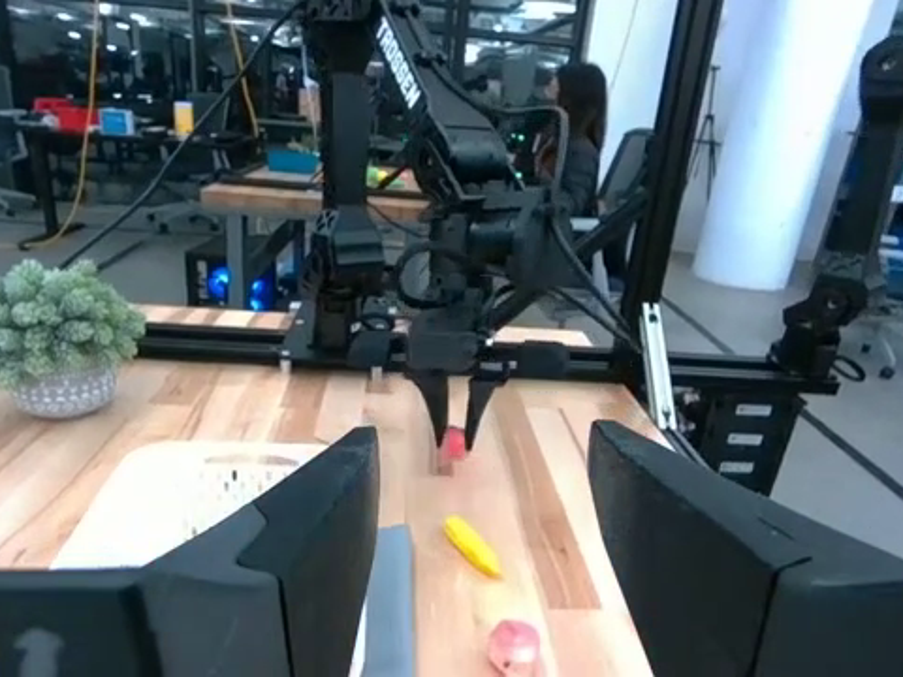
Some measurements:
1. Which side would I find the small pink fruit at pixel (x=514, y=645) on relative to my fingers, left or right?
right
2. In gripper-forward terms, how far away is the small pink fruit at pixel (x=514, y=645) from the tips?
about 17.3 centimetres
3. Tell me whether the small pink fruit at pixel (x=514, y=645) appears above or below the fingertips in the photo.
below
